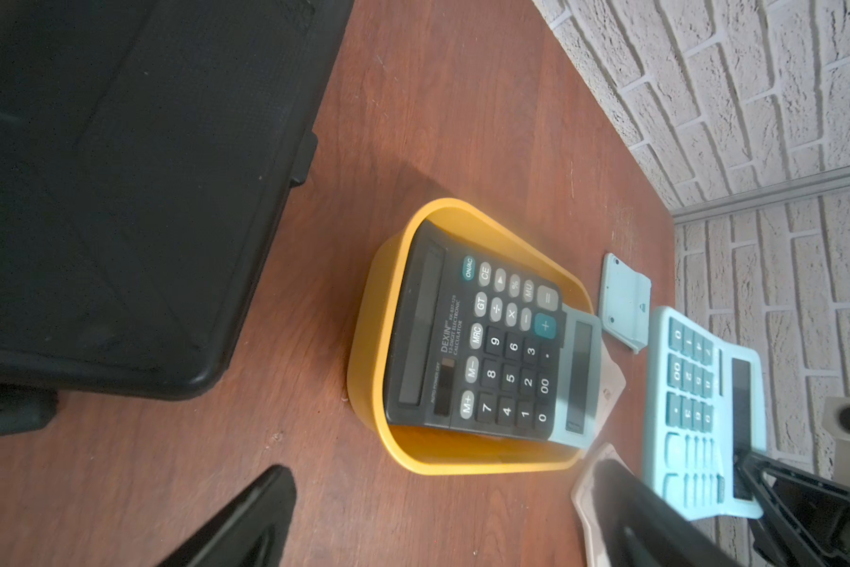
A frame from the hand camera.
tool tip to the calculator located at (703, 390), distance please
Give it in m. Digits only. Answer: 0.219
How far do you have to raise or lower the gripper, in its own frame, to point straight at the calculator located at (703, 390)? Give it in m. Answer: down by 0.068
